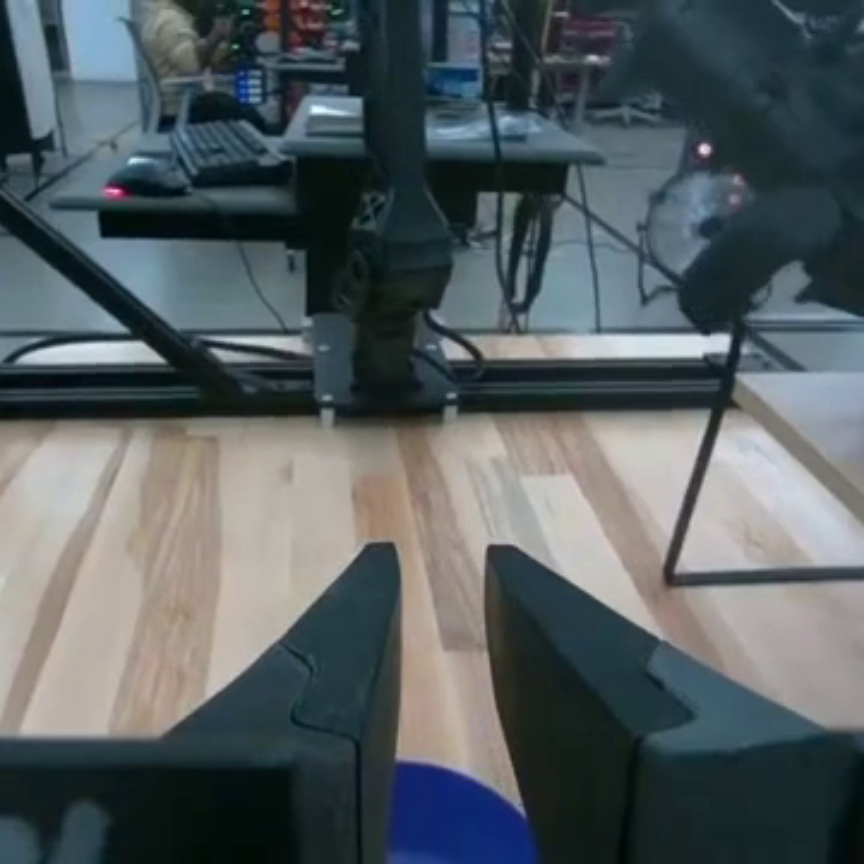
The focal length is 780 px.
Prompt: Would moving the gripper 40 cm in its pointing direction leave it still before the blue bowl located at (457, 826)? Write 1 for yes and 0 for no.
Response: 0

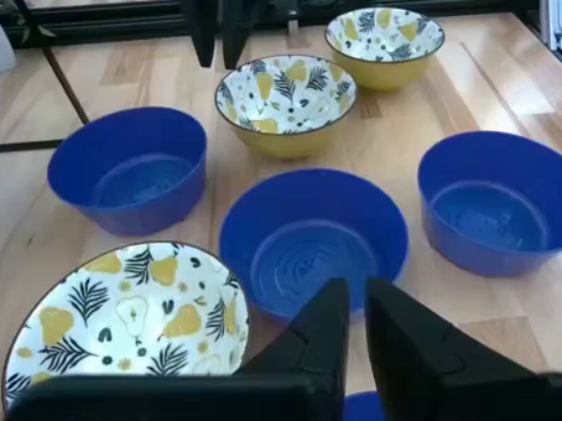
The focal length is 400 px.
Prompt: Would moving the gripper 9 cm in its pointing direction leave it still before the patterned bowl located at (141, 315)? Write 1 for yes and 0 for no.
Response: 1

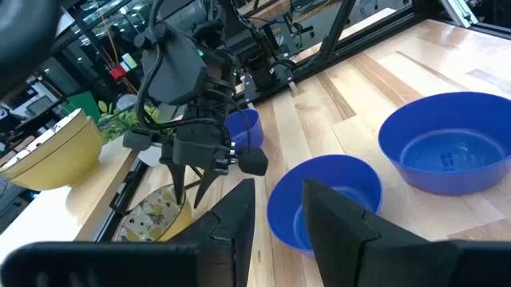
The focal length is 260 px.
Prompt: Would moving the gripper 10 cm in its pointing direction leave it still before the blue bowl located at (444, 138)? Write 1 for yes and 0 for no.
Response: 1

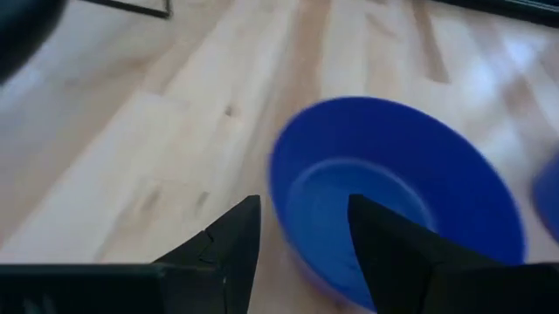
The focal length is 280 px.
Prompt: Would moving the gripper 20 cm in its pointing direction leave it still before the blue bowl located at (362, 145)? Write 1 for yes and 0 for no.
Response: 0

